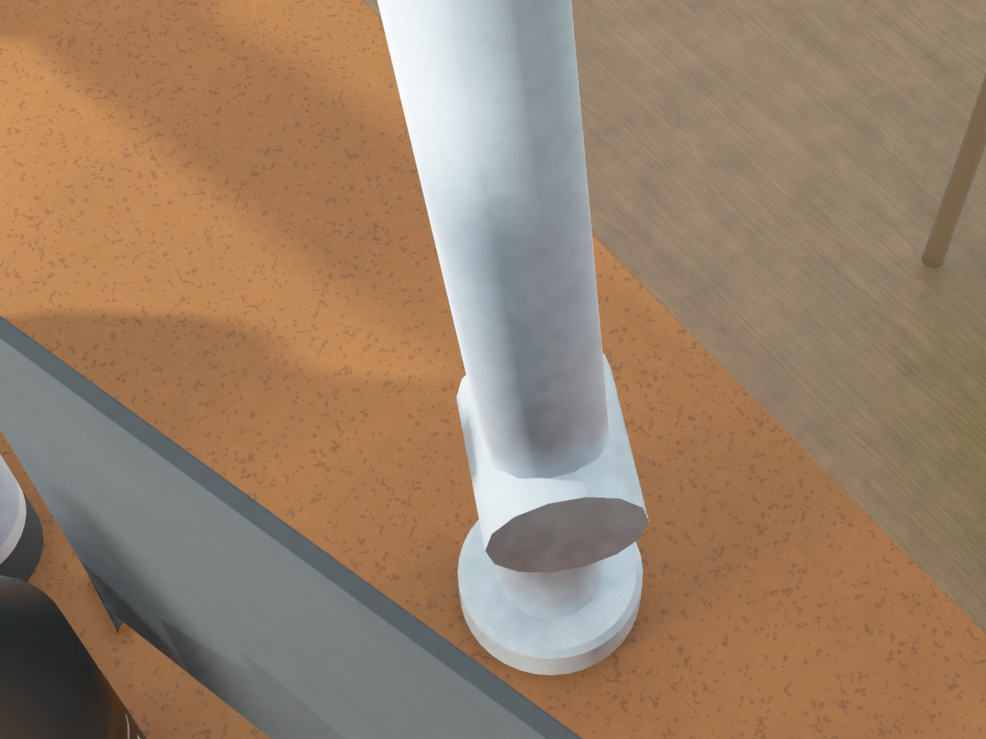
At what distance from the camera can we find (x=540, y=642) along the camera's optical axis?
36.93 inches

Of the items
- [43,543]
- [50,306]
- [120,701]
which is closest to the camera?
[120,701]

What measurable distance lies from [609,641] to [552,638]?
0.034 meters

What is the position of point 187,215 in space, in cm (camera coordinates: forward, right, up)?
(114.9, -21.8, 11.0)

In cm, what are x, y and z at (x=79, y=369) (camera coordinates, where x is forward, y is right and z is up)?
(108.5, -27.9, 0.0)

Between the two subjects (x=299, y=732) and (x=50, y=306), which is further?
(x=50, y=306)

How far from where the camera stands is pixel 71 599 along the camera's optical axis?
3.277 feet

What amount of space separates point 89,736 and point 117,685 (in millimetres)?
203

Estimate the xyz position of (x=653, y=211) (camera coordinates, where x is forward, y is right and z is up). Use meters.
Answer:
(2.067, 0.206, 0.203)

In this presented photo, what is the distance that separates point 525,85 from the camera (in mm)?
542

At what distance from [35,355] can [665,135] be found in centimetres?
164.6

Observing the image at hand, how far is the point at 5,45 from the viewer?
1.239 metres

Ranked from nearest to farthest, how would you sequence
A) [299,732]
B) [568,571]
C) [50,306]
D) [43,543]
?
[299,732]
[568,571]
[43,543]
[50,306]

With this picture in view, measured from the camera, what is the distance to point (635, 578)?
37.68 inches

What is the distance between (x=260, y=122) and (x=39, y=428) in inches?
23.64

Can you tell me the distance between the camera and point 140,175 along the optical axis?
1169 mm

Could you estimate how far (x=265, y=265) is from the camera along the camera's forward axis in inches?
44.28

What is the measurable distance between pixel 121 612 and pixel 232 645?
0.156 m

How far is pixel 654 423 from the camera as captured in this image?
41.37 inches

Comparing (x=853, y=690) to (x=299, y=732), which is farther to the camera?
(x=853, y=690)

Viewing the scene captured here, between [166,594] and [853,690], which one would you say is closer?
[166,594]

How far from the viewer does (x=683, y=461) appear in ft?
3.398

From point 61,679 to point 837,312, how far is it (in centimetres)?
141.5
